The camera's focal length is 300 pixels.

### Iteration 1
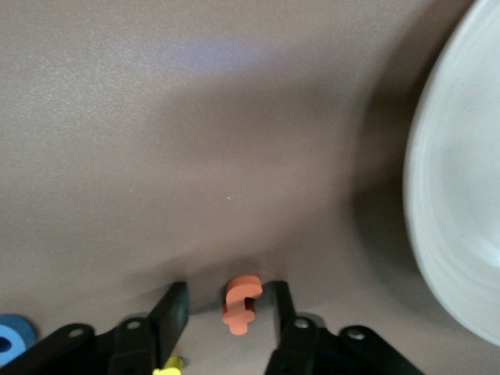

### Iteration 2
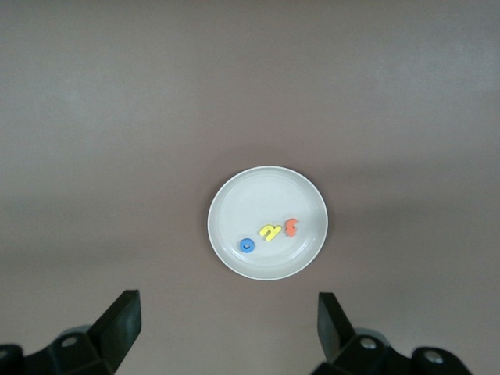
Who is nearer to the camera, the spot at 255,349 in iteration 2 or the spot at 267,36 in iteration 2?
spot at 267,36 in iteration 2

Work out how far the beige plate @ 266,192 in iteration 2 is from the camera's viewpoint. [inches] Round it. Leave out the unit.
20

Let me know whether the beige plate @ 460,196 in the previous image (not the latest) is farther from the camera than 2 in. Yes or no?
yes

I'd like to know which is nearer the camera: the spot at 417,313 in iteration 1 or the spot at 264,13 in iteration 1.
spot at 264,13 in iteration 1

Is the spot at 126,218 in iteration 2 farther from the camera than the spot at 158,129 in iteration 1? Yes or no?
yes

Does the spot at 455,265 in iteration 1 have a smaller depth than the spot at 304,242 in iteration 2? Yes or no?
yes

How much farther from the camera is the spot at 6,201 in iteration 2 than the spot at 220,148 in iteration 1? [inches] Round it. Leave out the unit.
15

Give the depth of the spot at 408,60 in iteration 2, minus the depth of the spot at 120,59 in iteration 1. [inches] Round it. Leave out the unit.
14

